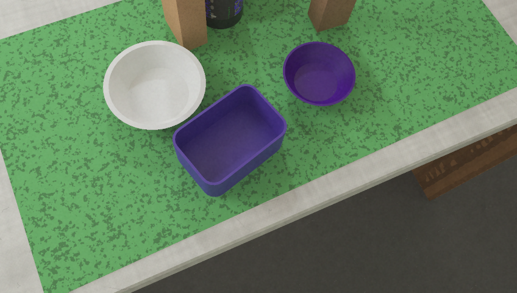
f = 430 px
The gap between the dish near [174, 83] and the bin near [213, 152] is 9 mm.
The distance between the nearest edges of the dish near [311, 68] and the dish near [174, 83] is 69 mm.
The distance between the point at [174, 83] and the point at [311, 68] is 130 mm.
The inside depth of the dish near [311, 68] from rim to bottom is 16 mm.
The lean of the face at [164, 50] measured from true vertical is 29 deg.
